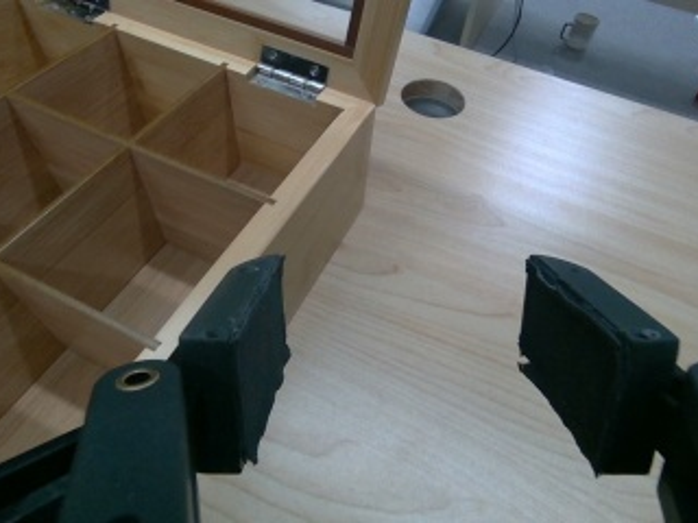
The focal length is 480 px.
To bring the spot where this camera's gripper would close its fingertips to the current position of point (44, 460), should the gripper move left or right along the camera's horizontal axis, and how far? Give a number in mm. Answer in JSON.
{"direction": "left", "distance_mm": 51}

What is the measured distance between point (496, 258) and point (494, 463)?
0.114 meters

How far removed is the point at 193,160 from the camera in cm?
24.7

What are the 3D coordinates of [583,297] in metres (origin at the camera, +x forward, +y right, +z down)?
(0.078, 0.039, 0.006)

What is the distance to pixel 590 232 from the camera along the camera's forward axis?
0.288 m

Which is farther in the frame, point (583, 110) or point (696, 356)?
point (583, 110)

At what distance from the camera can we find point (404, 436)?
0.209 m

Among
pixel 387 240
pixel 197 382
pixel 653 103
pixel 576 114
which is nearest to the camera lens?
pixel 197 382

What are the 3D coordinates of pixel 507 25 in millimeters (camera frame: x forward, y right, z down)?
(1747, 594, -887)

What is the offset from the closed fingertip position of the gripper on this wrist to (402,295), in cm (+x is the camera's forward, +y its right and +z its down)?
(14.1, 1.6, 1.2)

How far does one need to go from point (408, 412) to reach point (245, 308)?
15.8cm

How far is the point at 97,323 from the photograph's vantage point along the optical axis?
159 mm

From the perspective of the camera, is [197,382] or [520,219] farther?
[520,219]

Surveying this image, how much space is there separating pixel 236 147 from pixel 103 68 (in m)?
0.079

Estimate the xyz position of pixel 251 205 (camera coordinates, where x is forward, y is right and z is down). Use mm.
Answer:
(194, -39, -23)

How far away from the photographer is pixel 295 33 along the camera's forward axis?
23.3cm

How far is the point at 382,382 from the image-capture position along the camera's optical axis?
223 mm

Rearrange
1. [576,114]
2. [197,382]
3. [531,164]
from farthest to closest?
[576,114], [531,164], [197,382]

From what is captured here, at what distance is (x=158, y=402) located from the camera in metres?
0.061

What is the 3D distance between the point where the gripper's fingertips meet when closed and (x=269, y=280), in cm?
3.7

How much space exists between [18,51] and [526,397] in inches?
13.47

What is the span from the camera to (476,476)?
200mm

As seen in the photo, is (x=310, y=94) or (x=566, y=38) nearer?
(x=310, y=94)

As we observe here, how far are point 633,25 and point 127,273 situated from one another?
2260mm

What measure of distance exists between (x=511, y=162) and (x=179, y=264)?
22.4cm

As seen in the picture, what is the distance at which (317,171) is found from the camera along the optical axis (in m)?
0.200

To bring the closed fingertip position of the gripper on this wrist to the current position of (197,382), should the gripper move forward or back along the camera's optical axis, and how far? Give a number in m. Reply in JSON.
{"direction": "back", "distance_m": 0.041}
